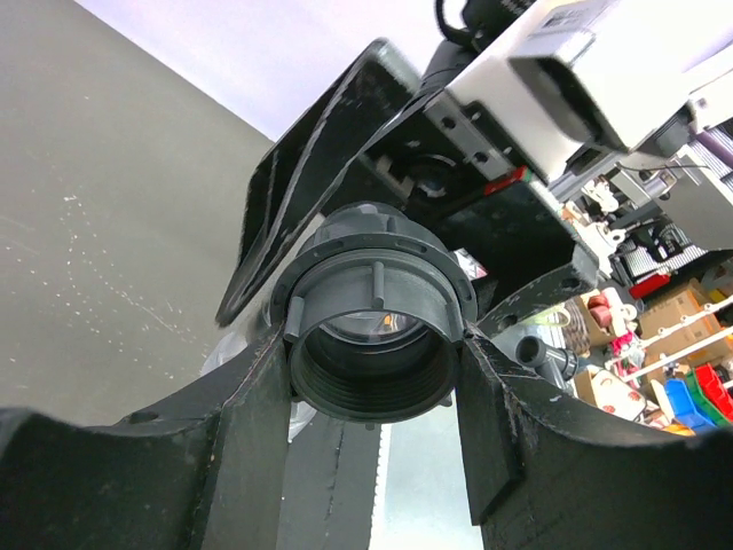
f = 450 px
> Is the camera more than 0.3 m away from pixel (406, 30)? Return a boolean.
true
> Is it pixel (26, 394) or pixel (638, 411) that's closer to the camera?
pixel (26, 394)
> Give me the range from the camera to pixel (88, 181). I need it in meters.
0.493
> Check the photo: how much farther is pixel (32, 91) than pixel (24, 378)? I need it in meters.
0.155
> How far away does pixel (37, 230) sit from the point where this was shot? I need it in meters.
0.428
